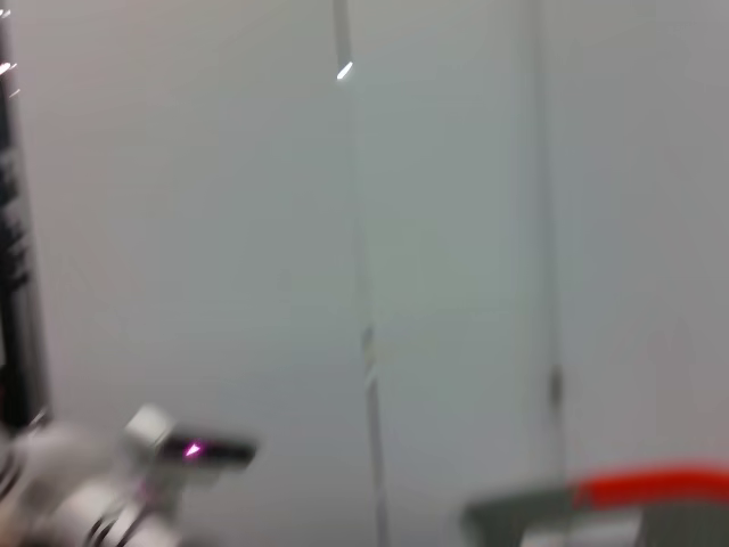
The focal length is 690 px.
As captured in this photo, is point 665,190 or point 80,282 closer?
point 665,190

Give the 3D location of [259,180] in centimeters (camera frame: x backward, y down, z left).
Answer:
(-88.7, -12.2, 14.4)

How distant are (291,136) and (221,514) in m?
0.511

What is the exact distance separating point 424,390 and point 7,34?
68.8 cm

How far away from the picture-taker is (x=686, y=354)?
68.8cm

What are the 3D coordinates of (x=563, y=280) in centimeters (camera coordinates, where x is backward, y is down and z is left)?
(-89.4, 0.7, -24.8)

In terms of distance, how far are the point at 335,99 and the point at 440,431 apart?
1.511 ft

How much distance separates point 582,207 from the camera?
84.2 cm

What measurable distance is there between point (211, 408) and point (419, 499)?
308mm

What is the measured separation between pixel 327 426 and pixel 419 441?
0.416ft

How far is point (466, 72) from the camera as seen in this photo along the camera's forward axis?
88.4cm

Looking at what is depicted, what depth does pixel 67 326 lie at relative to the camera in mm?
896

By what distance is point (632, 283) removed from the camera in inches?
29.95

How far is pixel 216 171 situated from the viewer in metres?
0.882

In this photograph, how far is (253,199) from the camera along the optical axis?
0.889 metres

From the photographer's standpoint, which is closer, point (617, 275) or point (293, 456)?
point (617, 275)

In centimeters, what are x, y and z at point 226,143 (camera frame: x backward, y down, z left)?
(-87.9, -16.8, 18.5)

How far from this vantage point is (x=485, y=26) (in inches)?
34.58

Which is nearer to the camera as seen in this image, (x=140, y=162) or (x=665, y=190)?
(x=665, y=190)

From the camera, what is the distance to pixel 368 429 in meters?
0.931

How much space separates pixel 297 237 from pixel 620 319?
406 millimetres
